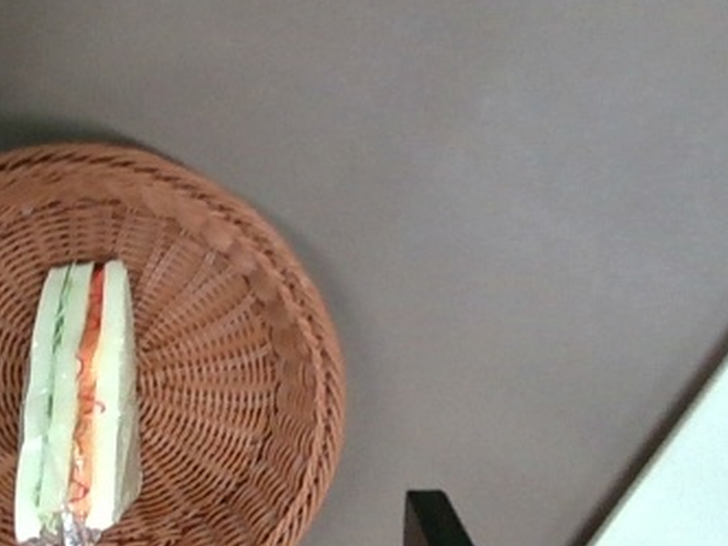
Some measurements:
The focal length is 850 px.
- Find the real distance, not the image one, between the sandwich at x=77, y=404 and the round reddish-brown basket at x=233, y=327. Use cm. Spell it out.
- eleven centimetres
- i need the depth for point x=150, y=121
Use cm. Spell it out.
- forty-nine centimetres
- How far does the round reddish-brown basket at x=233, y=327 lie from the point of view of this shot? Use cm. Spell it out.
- fifty centimetres
